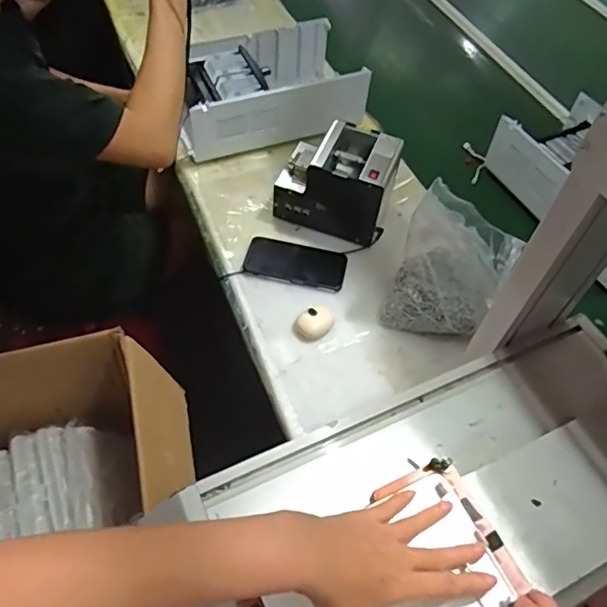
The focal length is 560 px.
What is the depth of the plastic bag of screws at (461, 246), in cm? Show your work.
Edge pixels: (467, 201), (393, 329)
Real span ≈ 21.1 cm
Span in the image = √((467 - 393)² + (329 - 201)²) = 148 px
Distance from the camera = focal length · real span / span in the image = 560 · 21.1 / 148 = 79.8 cm
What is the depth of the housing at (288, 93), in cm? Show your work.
Edge pixels: (185, 118), (371, 74)
Real span ≈ 38.1 cm
Span in the image = √((371 - 185)² + (118 - 74)²) = 191 px
Distance from the camera = focal length · real span / span in the image = 560 · 38.1 / 191 = 111.7 cm
